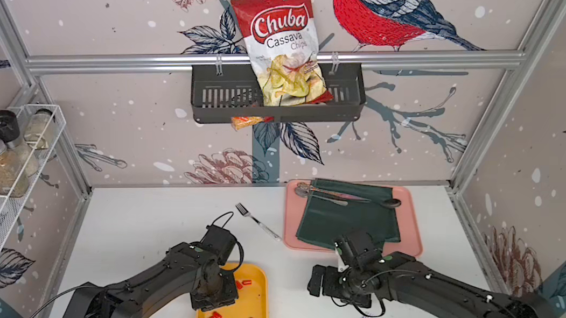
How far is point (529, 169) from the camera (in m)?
0.953
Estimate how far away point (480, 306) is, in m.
0.509
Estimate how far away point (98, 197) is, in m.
1.229
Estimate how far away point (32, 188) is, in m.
0.808
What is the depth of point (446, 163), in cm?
124.0
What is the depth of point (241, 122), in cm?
91.3
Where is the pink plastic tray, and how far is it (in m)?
(409, 245), 1.079 m
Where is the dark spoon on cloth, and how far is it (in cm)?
(306, 189), 120.6 cm
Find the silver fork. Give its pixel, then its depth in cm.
(276, 236), 110.1 cm
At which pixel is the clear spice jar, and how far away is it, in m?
(40, 124), 0.877 m
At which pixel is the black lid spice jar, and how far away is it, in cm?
(2, 124), 74.8 cm
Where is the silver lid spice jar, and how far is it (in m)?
(0, 163), 0.722 m
